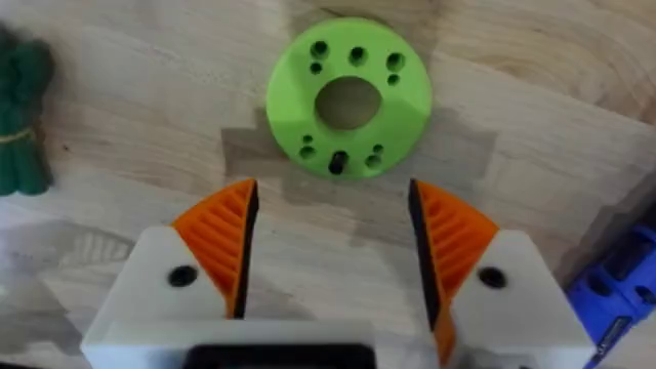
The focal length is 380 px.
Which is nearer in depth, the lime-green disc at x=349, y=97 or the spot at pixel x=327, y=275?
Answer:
The lime-green disc at x=349, y=97.
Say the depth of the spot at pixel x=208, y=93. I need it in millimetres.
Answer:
215 millimetres.
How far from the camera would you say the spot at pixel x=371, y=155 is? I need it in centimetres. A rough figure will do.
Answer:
22 centimetres.
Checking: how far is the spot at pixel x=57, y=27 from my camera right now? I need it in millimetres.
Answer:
196 millimetres.
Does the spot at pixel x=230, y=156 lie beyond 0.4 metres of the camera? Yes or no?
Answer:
No.
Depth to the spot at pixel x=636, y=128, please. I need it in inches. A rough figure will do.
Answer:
9 inches.
